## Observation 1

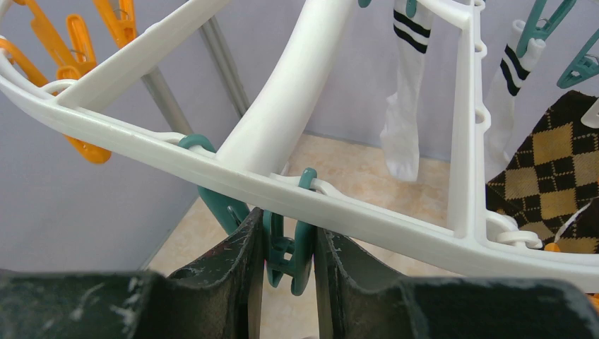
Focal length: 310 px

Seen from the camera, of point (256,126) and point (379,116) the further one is point (379,116).
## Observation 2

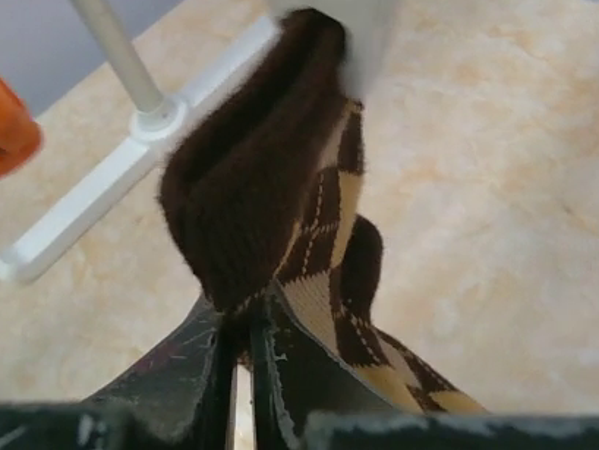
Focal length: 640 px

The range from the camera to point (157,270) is 0.491 m.
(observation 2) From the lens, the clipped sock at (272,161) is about 0.091 m away.
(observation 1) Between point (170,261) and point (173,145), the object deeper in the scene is point (170,261).
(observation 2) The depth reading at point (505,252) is 0.421 m.
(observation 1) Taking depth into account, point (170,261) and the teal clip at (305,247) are 0.556 m apart.
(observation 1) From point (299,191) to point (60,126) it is 0.108 m.
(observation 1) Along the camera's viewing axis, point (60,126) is 0.130 m out.
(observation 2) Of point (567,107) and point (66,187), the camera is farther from point (66,187).
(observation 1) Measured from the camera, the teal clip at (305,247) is 0.124 m away.
